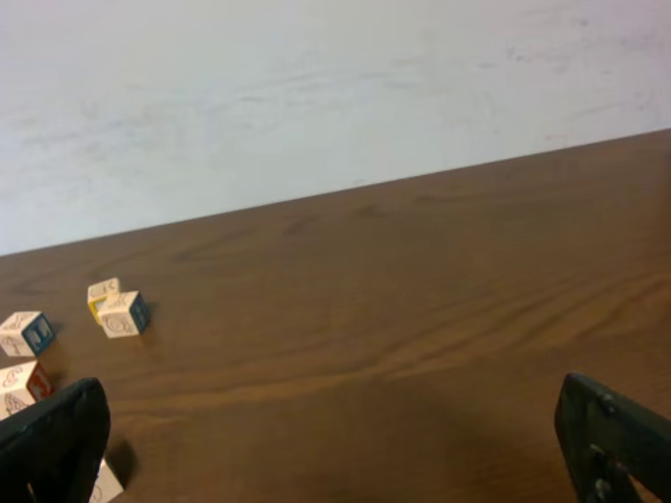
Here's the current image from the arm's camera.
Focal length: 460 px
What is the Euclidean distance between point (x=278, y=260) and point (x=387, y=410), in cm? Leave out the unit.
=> 22.9
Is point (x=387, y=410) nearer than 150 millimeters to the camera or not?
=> no
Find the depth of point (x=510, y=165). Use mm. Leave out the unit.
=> 610
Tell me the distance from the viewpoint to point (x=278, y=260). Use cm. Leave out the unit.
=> 48.5
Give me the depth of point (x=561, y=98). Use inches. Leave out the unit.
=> 23.1
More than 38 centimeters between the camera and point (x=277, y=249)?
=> yes
